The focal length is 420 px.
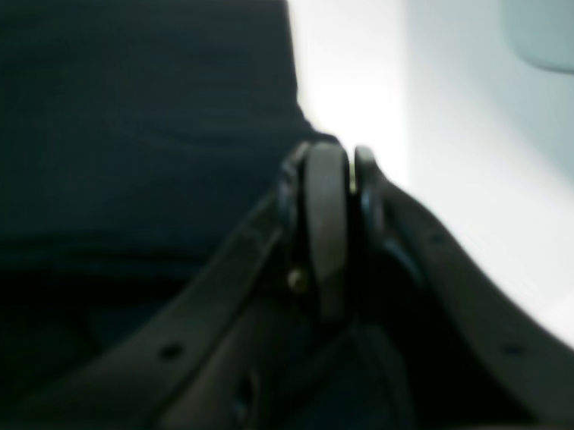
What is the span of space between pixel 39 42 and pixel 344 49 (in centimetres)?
15.1

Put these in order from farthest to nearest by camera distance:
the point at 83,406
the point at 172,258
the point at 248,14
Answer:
the point at 248,14 > the point at 172,258 > the point at 83,406

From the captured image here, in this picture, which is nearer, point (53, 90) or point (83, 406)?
point (83, 406)

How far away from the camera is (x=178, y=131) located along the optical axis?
0.200 metres

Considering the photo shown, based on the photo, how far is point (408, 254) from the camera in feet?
0.254

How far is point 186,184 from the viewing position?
0.628 feet

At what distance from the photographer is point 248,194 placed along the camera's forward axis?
0.628ft

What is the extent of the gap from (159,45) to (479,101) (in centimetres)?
17.9

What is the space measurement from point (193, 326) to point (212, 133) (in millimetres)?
146

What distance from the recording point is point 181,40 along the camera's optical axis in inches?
8.55

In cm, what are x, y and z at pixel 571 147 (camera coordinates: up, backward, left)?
(4.1, -23.0, -17.3)

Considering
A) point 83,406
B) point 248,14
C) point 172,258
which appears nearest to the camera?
point 83,406

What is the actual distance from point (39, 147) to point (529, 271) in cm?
24.2

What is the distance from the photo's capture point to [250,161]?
0.196 m

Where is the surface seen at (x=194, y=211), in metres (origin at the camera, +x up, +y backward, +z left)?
(0.001, -0.188, 0.039)

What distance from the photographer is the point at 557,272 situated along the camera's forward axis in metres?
0.207

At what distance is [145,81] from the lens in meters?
0.208

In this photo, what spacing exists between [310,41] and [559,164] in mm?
164

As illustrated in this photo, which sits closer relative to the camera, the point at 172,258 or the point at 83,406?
the point at 83,406

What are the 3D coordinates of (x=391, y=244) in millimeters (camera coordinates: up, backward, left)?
(-6, -83, -21)

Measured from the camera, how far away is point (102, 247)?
178mm

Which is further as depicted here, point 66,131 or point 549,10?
point 549,10

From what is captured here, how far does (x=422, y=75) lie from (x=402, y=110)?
29mm
